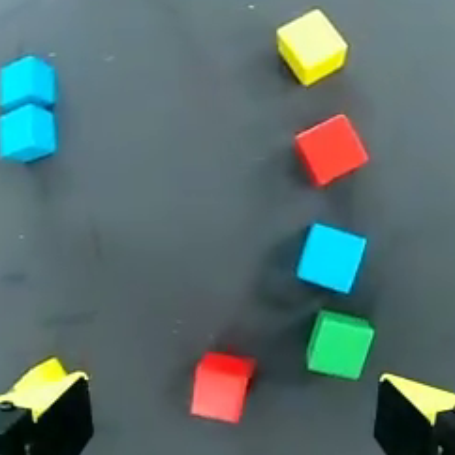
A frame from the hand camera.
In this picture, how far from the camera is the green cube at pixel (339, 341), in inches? 8.1 in.
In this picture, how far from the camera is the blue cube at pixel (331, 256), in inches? 8.0 in.
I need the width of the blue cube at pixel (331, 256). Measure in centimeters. 3.2 cm.
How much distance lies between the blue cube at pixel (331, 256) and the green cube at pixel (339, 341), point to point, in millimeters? 47 mm.
